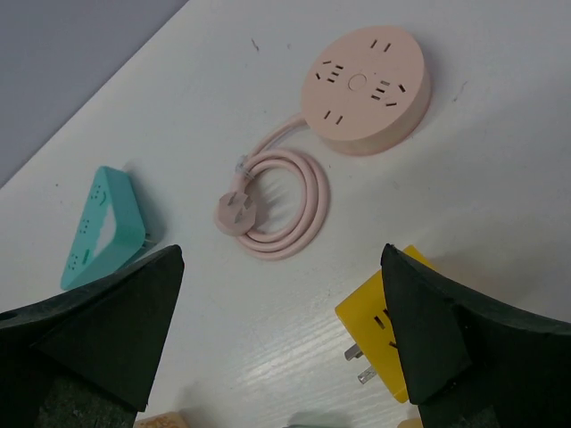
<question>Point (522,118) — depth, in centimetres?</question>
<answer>23.5 cm</answer>
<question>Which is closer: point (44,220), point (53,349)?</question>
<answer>point (53,349)</answer>
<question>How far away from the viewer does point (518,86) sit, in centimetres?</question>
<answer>24.1 cm</answer>
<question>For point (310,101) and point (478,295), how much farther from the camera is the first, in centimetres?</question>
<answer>19.8 cm</answer>
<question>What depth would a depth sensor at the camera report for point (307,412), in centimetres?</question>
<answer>25.3 cm</answer>
